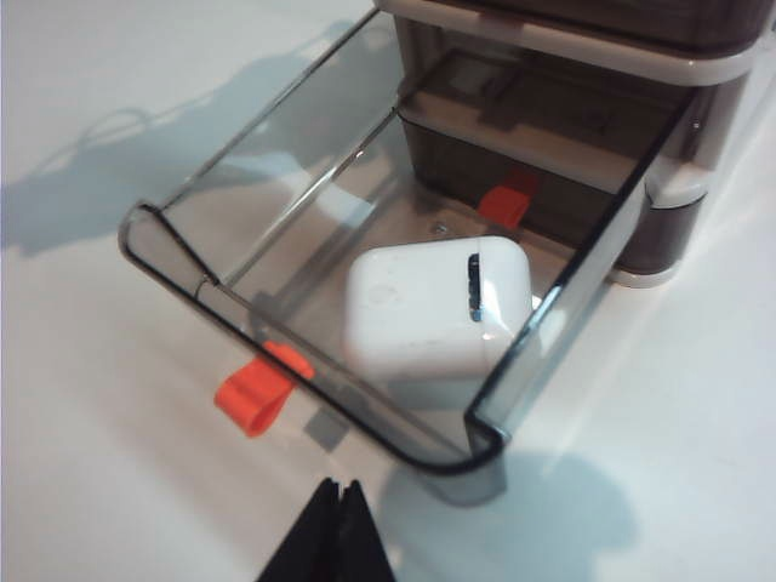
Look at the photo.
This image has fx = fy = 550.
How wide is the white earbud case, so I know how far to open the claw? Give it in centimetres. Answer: About 5 centimeters.
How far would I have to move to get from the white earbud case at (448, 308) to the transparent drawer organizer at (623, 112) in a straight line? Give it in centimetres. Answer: About 11 centimeters.
